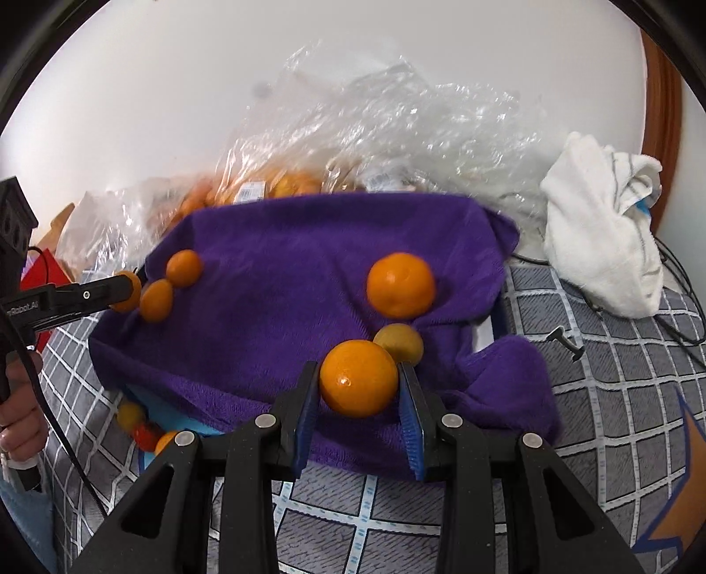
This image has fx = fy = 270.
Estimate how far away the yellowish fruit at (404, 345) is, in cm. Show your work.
Physical size ≈ 2.6 cm
Endpoints: (384, 326), (420, 360)
Size in pixels = √((420 − 384)² + (360 − 326)²) = 50 px
Depth = focal length × physical size / size in pixels = 270 × 2.6 / 50 = 14.0 cm
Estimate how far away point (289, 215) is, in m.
0.26
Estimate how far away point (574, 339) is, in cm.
13.8
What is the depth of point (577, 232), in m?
0.16
